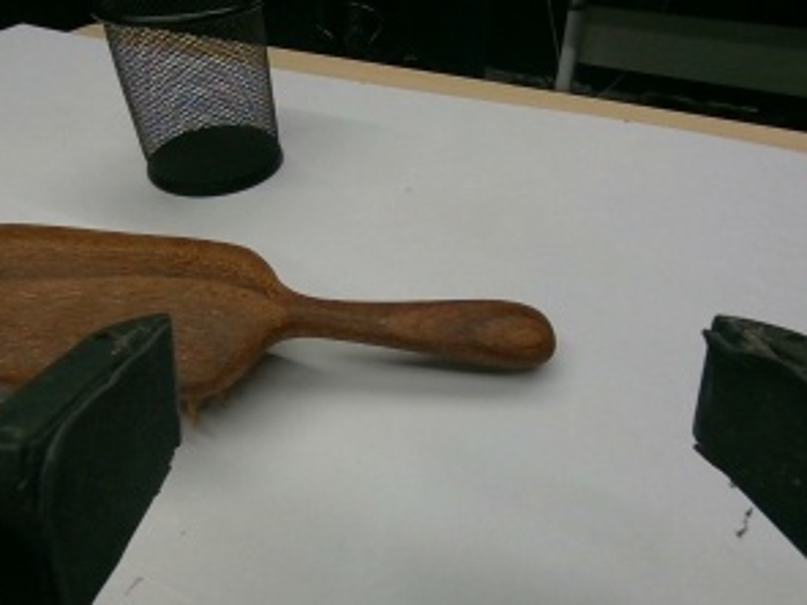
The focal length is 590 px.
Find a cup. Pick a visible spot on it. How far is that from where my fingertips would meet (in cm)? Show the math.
Where the fingertips would meet: at (430, 336), depth ≈ 11.2 cm
Cup: at (194, 85), depth ≈ 30.1 cm
Ahead = object depth − fingertip depth = 30.1 − 11.2 = 18.9 cm
Right of the fingertips ≈ -10.5 cm
Down from the fingertips ≈ -11.7 cm
Total distance = √(ahead² + right² + down²) = √(18.9² + (-10.5)² + (-11.7)²) = 24.6 cm
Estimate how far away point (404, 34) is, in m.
2.028
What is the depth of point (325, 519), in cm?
18.9
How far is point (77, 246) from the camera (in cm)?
22.3
